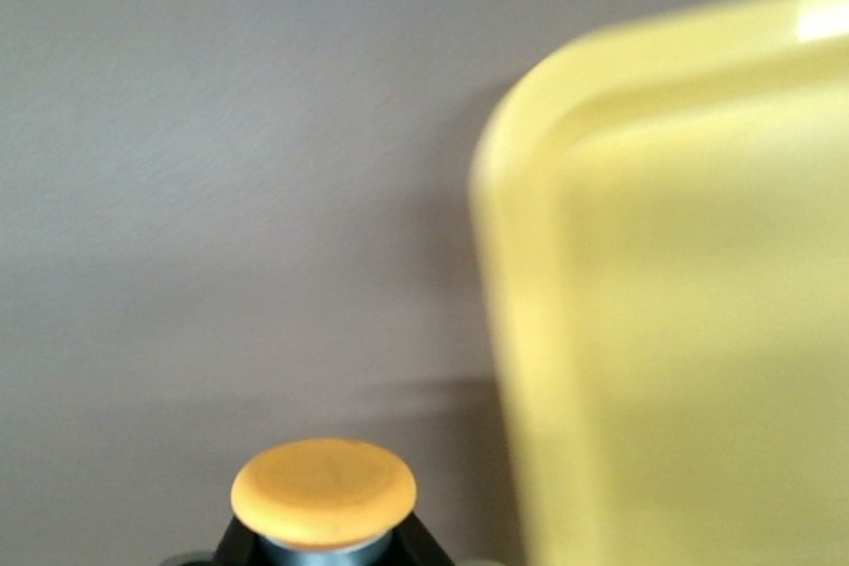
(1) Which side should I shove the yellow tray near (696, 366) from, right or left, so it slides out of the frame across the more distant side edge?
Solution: Right.
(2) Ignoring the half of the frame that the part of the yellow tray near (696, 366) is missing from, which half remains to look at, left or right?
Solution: Right.
